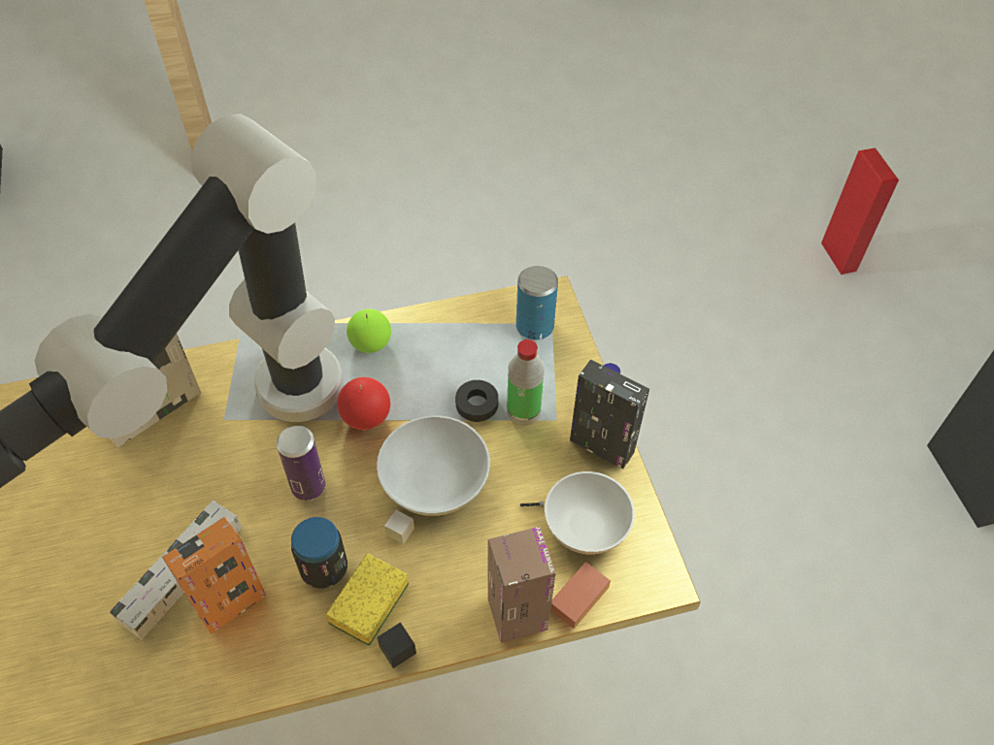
### Now find how far the bowl at pixel (x=433, y=465) is from the sponge at pixel (x=367, y=599). I need it in metres.
0.25

### How much distance separates the camera from the bowl at pixel (x=433, y=465) in metres?
1.49

### What's the camera's distance to the sponge at pixel (x=367, y=599) in metres?
1.33

### Guess how far point (x=477, y=70) is from the lens. I need it in metres.
3.05

